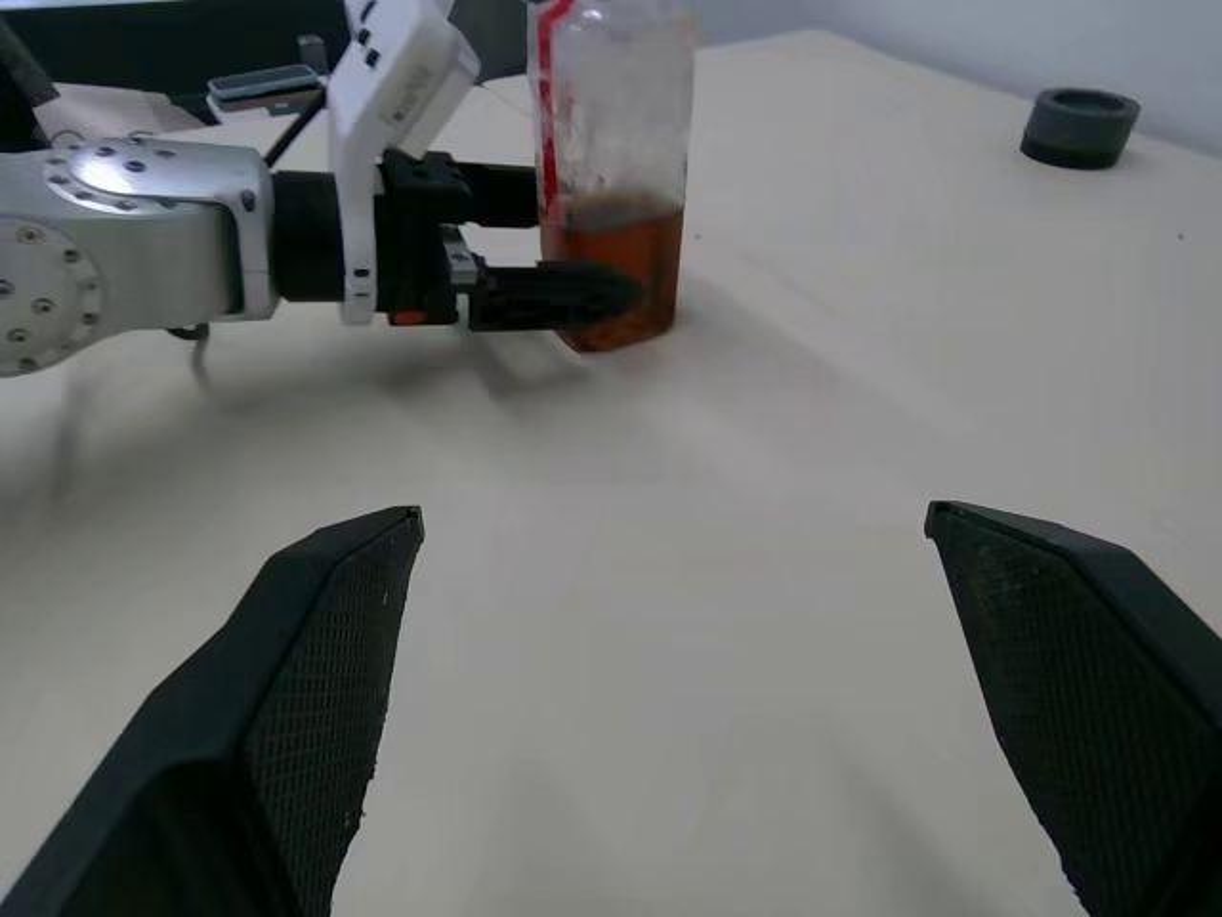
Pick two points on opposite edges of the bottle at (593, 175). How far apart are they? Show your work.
Actual size ~ 6.1 cm
Opposite edges: (539, 175), (686, 175)
Size in the image = 686 - 539 = 147 px
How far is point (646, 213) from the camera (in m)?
0.316
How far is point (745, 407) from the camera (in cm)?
32.2
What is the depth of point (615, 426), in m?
0.314
